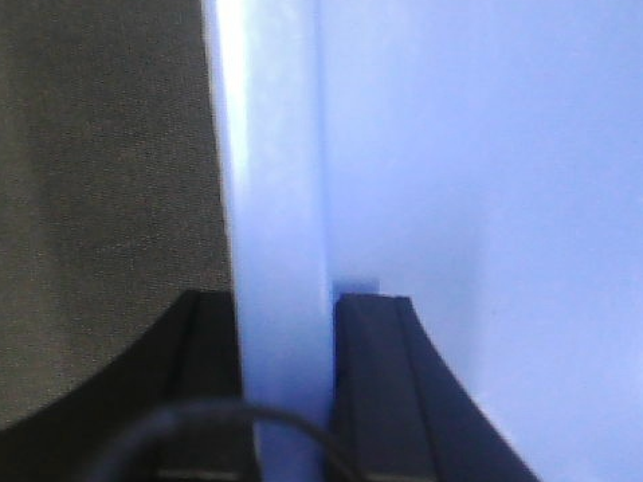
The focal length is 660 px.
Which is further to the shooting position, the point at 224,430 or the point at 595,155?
the point at 595,155

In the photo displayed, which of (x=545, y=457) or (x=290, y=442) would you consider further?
(x=545, y=457)

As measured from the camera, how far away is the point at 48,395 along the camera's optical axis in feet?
0.96

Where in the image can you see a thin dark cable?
(289,416)

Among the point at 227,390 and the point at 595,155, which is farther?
the point at 595,155

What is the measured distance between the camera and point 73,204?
30.1 cm

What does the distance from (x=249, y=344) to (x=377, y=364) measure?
0.058 feet

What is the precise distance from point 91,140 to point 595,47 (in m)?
0.23

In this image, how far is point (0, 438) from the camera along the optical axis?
2.77 inches

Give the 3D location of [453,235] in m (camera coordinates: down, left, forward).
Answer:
(-0.001, -0.029, 0.147)

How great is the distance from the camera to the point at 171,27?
0.32 m

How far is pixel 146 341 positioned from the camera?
0.308 ft

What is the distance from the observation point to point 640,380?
164 millimetres

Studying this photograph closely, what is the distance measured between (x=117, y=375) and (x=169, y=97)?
0.831 ft

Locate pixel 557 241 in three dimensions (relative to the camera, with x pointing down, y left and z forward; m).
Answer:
(0.000, -0.052, 0.151)

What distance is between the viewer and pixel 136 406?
77mm

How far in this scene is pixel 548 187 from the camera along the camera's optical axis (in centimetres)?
14.6
